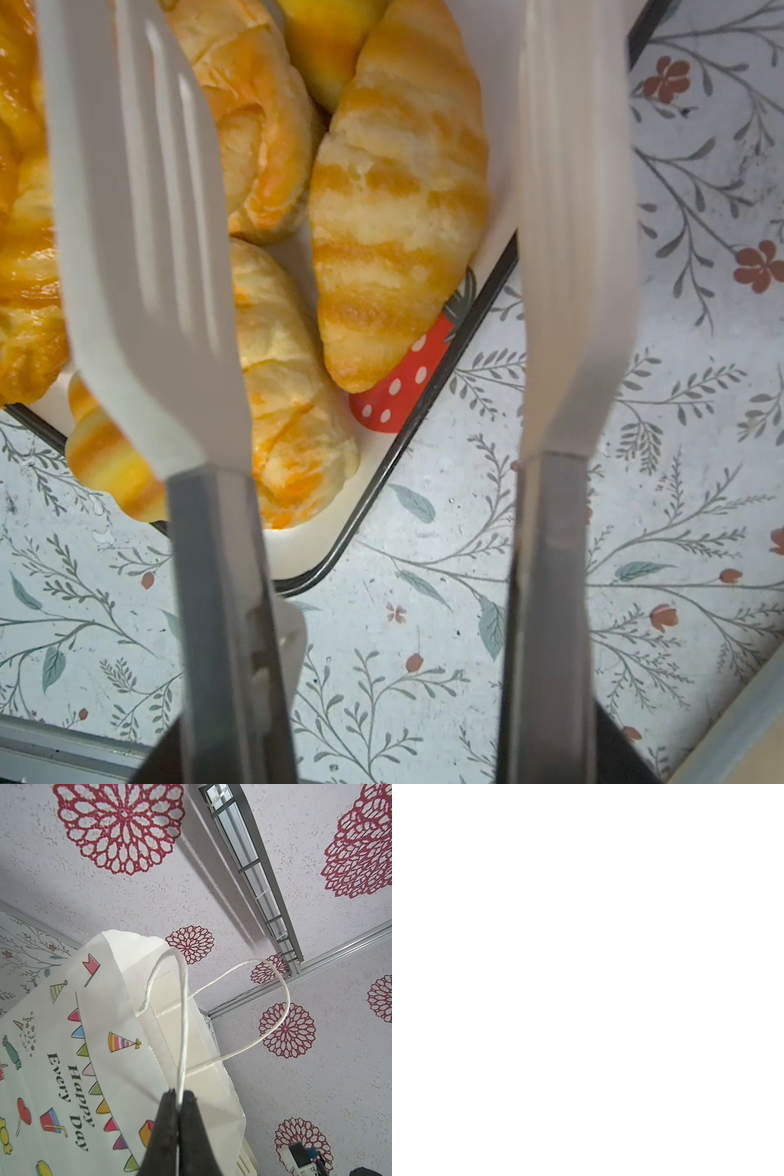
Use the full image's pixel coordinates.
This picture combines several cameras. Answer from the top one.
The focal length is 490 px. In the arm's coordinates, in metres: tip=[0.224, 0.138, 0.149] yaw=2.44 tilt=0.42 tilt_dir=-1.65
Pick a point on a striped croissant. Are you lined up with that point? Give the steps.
Striped croissant: at (397, 183)
Going straight down, the gripper lands at: (467, 468)
Gap right in the picture ≈ -0.019 m
Gap up in the picture ≈ 0.106 m
Picture right, in the arm's axes = (cos(yaw), sin(yaw)) = (cos(2.44), sin(2.44)) = (-0.764, 0.645)
Picture up, in the arm's axes = (-sin(yaw), cos(yaw)) = (-0.645, -0.764)
Move = gap right * picture right + gap up * picture up = -0.019 * (-0.764, 0.645) + 0.106 * (-0.645, -0.764) = (-0.054, -0.093) m
New position = tip + move = (0.224, 0.138) + (-0.054, -0.093) = (0.170, 0.045) m
Length of the move = sqrt((-0.054)^2 + (-0.093)^2) = 0.108 m
Lined up (within 0.02 m)? 0.108 >= 0.02, so no
